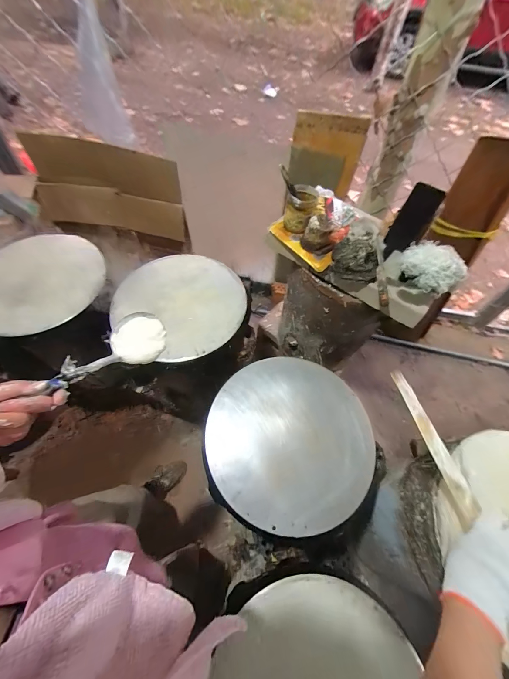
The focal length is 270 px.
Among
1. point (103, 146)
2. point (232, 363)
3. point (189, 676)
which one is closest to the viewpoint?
point (189, 676)

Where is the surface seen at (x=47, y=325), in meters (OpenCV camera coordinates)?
(-0.580, -0.040, 0.759)

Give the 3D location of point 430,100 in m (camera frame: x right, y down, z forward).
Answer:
(0.672, -0.909, 1.035)

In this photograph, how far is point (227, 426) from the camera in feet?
2.114

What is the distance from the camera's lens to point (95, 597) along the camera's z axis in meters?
0.220

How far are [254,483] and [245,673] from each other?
278mm

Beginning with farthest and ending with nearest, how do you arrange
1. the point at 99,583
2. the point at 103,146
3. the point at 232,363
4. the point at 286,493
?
the point at 103,146
the point at 232,363
the point at 286,493
the point at 99,583

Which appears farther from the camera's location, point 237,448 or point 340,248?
point 340,248

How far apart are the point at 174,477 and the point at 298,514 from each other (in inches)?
33.54

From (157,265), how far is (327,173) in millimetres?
922

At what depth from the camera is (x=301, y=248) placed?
76.8 cm

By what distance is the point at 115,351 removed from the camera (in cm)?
46.2

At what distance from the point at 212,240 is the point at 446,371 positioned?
166.8 centimetres

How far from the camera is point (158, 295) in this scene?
0.807 meters

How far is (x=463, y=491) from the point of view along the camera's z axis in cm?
43.5

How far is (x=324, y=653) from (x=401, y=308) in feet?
2.275

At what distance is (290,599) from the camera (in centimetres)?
49.7

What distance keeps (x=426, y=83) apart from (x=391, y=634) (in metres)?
1.580

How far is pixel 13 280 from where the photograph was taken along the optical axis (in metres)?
0.796

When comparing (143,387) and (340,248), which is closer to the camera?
(340,248)

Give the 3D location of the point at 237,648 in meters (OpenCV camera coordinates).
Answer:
(-0.030, 0.544, 0.478)

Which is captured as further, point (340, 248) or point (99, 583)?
point (340, 248)

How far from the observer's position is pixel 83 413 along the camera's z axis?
135.8cm
